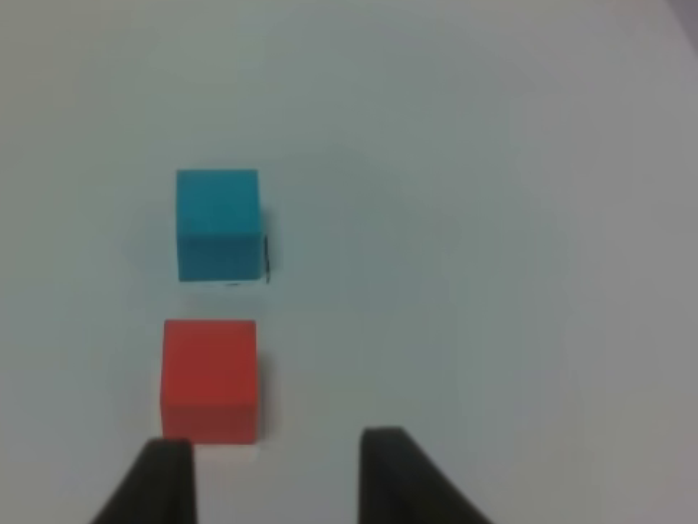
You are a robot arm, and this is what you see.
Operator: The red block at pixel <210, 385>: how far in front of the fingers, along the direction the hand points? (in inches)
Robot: 8.4 in
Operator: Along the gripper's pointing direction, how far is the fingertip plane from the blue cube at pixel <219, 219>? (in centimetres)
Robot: 29.1 cm
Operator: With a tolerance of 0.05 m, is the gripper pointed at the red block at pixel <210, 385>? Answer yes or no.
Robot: no
